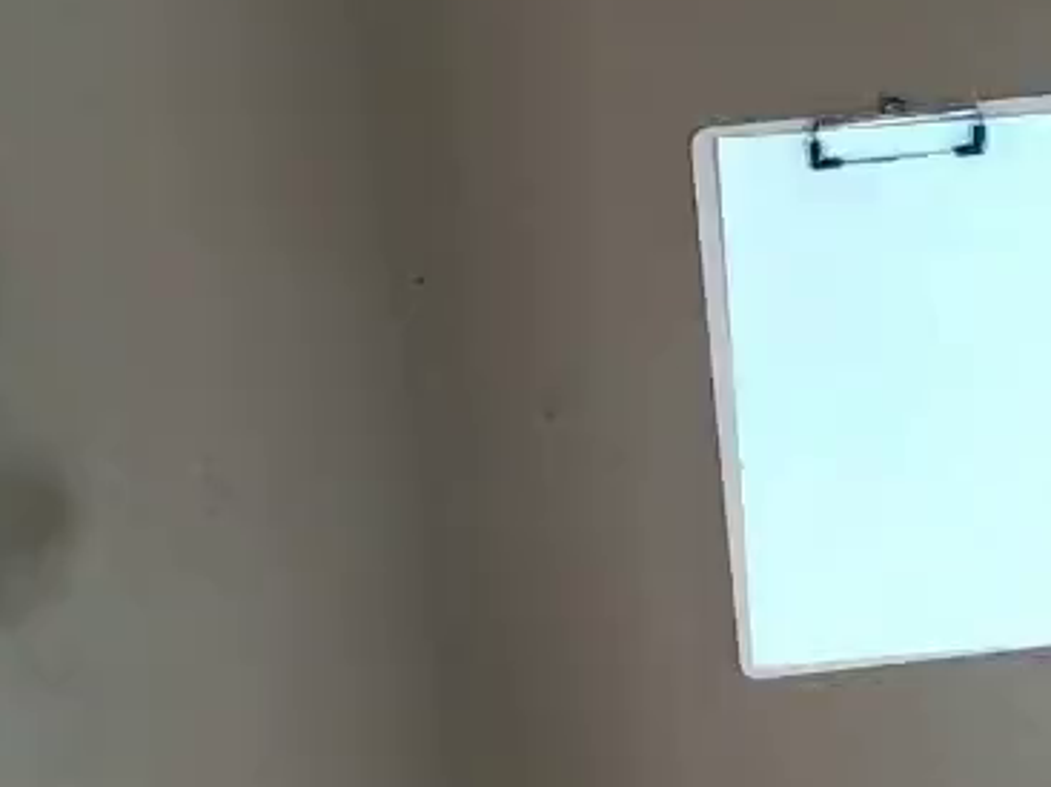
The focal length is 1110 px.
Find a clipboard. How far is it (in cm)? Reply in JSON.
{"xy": [903, 256], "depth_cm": 60.3}
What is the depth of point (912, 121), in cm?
59.4
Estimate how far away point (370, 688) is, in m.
0.63
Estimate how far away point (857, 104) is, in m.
0.60
